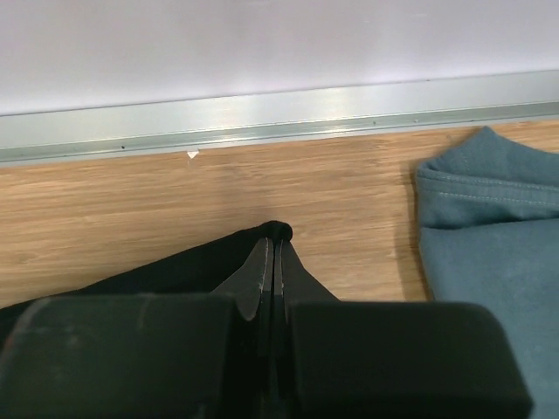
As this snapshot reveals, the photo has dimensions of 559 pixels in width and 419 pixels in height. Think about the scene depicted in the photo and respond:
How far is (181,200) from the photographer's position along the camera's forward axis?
187mm

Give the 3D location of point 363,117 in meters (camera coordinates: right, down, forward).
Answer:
(0.050, -0.055, 0.206)

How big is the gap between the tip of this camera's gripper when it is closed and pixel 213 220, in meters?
0.05

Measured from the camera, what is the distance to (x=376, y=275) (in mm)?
181

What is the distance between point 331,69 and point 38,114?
181 millimetres

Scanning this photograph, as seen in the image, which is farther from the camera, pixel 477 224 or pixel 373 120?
pixel 373 120

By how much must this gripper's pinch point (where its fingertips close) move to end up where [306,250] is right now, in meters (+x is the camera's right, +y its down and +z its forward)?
(0.016, 0.004, 0.034)

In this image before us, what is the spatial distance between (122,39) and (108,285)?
137 mm

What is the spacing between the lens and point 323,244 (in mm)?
183

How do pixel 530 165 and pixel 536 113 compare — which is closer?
pixel 530 165

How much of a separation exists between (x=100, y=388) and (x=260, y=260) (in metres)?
0.09

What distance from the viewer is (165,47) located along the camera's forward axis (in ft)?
0.64

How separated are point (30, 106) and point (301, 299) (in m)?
0.22

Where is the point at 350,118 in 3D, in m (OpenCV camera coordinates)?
(0.042, -0.055, 0.205)

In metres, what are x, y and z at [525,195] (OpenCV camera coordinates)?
(0.121, -0.007, 0.168)

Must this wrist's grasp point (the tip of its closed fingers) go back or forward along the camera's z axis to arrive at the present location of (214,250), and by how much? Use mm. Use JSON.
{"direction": "forward", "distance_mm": 33}

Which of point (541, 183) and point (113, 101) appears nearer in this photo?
point (541, 183)

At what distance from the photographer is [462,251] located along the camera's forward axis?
0.520 feet

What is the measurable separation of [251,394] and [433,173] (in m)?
0.15

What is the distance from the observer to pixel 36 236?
18.3 centimetres

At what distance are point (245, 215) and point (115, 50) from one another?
12.2 centimetres

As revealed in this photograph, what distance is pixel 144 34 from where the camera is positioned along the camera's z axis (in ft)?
0.62

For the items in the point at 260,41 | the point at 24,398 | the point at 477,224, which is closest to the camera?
the point at 24,398

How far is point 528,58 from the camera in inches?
8.28

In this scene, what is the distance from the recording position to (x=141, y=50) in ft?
0.64

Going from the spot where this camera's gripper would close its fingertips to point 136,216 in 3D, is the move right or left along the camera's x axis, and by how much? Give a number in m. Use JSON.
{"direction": "left", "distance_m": 0.076}

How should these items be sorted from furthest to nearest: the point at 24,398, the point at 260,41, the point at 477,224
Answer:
1. the point at 260,41
2. the point at 477,224
3. the point at 24,398
